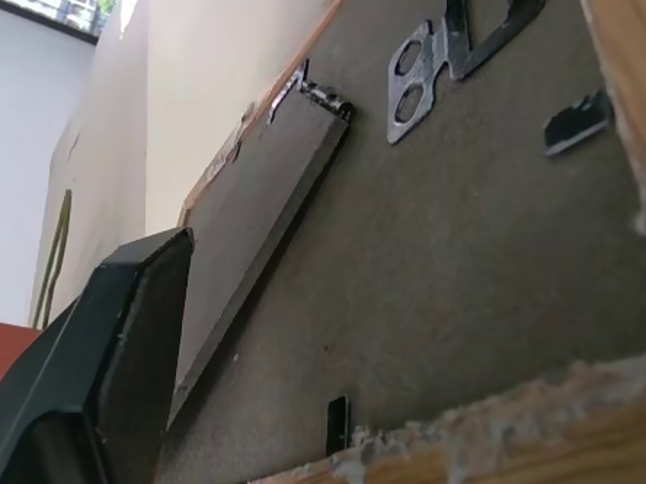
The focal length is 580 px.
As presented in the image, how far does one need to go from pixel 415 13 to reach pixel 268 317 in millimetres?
67

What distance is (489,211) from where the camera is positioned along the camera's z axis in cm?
7.6

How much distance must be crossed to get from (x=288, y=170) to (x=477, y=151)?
0.180ft

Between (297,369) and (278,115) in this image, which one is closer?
(297,369)

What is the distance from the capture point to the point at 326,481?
8.1 centimetres

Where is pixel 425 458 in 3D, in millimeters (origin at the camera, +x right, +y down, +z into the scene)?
(13, 27, 72)

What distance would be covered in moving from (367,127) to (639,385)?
66mm

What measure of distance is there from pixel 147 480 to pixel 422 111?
7.0 centimetres

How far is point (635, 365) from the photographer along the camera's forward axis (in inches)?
2.54

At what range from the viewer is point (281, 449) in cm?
9.7

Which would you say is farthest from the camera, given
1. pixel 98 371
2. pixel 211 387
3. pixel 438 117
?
pixel 211 387

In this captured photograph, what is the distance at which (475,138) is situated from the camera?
8.3 cm

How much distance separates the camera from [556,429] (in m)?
0.069

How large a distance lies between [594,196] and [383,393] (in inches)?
1.49

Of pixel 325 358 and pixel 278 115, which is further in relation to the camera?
pixel 278 115

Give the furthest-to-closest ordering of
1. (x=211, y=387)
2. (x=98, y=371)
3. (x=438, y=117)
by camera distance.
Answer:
(x=211, y=387), (x=438, y=117), (x=98, y=371)

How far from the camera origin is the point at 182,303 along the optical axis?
3.65 inches

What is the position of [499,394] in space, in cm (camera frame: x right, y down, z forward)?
(2.2, 1.9, 7.2)

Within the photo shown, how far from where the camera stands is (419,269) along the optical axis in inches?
3.32

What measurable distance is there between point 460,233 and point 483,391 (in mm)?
21

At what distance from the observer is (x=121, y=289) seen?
0.244ft

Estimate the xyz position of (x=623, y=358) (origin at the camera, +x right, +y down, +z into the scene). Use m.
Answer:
(0.034, 0.013, 0.065)

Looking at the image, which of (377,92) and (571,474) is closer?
(571,474)
